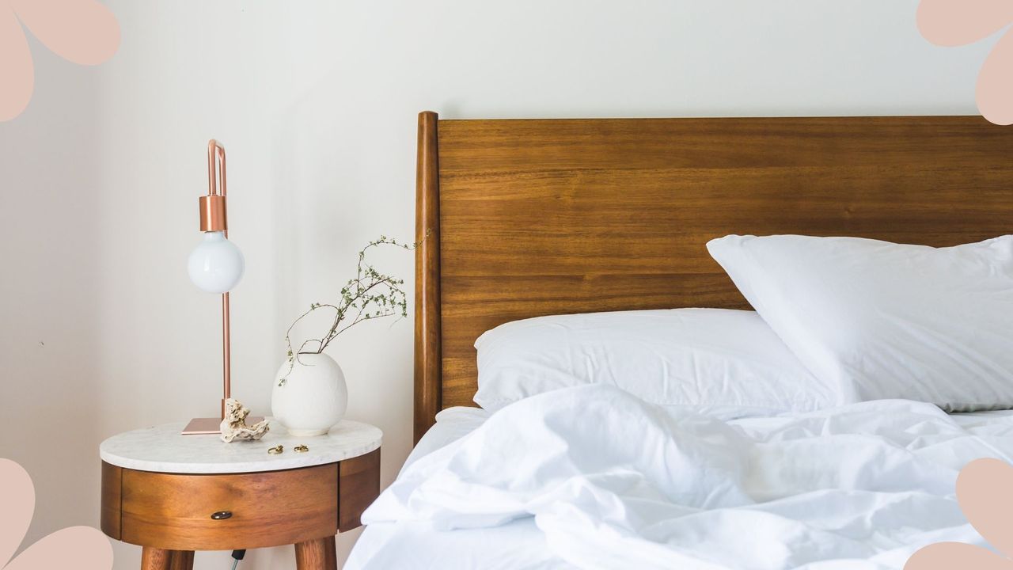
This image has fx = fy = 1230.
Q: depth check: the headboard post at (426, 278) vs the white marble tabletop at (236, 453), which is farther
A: headboard post
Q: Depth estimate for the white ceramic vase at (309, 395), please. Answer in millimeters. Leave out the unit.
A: 2058
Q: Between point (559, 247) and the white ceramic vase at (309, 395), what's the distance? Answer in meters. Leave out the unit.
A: 0.572
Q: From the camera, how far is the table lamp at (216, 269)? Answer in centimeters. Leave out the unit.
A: 209.2
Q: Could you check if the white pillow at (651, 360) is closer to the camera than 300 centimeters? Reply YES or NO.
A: YES.
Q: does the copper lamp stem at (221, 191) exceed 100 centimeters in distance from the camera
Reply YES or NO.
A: YES.
